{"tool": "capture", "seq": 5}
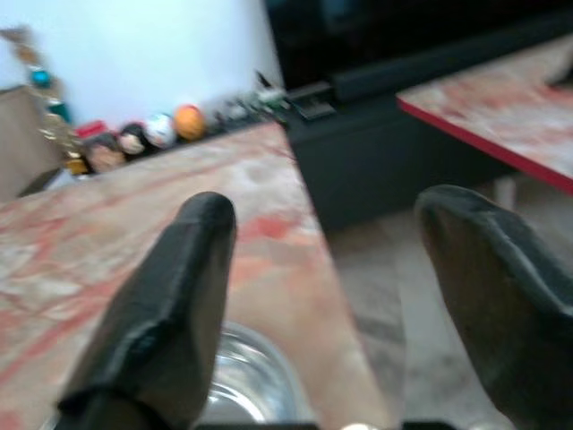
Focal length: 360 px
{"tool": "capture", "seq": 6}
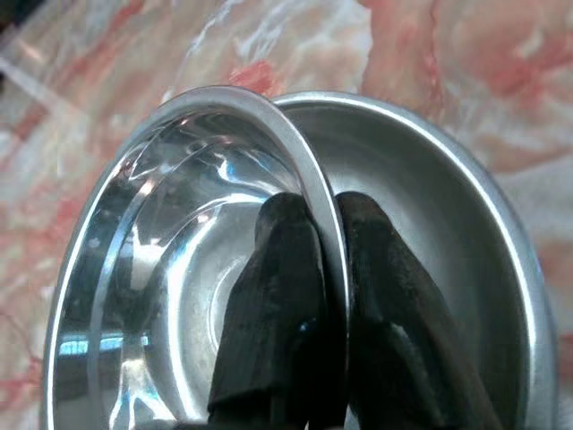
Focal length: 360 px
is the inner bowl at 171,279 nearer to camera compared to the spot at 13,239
yes
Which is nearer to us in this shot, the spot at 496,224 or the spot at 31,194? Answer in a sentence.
Of the spot at 496,224 and the spot at 31,194, nearest the camera position is the spot at 496,224.
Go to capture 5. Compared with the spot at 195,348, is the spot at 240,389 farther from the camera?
yes
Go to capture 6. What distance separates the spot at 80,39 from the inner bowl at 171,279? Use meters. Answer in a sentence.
Going straight from the spot at 80,39 to the inner bowl at 171,279 covers 0.465 m.
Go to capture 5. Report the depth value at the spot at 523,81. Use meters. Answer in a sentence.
The camera depth at the spot at 523,81 is 0.545 m.
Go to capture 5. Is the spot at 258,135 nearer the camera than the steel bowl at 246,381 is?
no
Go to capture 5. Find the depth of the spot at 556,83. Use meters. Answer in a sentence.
The spot at 556,83 is at a depth of 0.496 m.
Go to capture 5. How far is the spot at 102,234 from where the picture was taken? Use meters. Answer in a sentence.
By my estimate, the spot at 102,234 is 0.493 m from the camera.
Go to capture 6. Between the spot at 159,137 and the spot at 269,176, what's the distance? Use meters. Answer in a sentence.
A straight line from the spot at 159,137 to the spot at 269,176 would be 0.046 m long.
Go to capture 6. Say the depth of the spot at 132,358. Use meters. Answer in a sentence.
The camera depth at the spot at 132,358 is 0.163 m.
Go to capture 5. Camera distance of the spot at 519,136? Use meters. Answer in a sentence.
The spot at 519,136 is at a depth of 0.413 m.
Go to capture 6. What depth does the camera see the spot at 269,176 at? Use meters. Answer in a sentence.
Measured from the camera, the spot at 269,176 is 0.139 m away.
